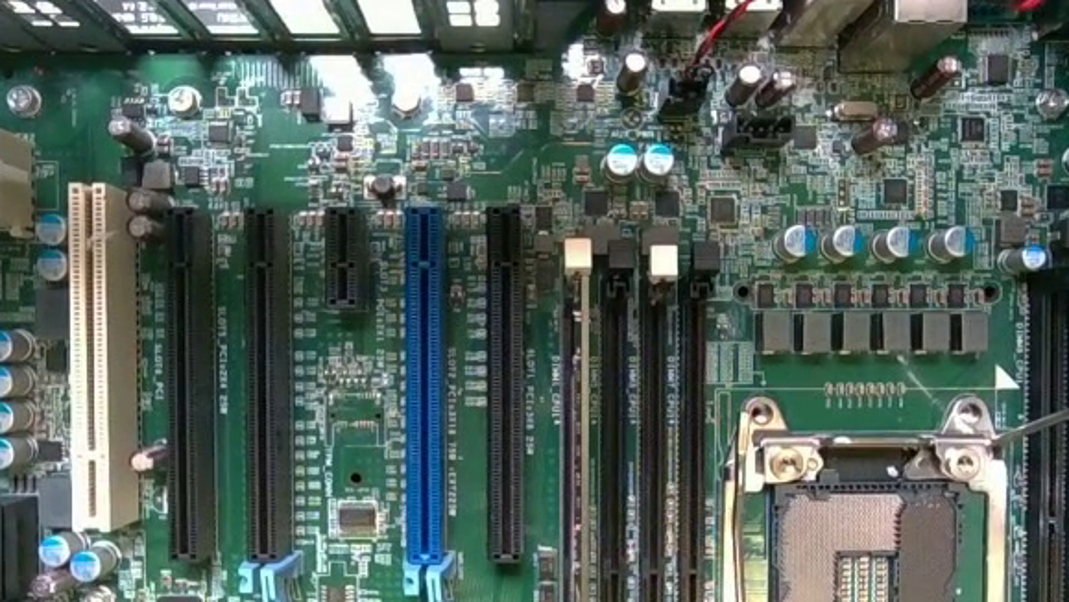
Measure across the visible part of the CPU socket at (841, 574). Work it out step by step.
Real size ≈ 7.8 cm
Opposite edges: (720, 576), (1004, 573)
Apparent size = √((1004 − 720)² + (576 − 573)²) = 284 px
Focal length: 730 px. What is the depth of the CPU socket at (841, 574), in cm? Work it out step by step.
Depth = focal length × real size / apparent size = 730 × 7.8 / 284 = 20.0 cm
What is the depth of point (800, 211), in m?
0.194
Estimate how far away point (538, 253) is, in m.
0.194
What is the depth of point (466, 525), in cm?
19.5
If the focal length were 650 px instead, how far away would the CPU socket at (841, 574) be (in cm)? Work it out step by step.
Depth = focal length × real size / apparent size = 650 × 7.8 / 284 = 17.9 cm
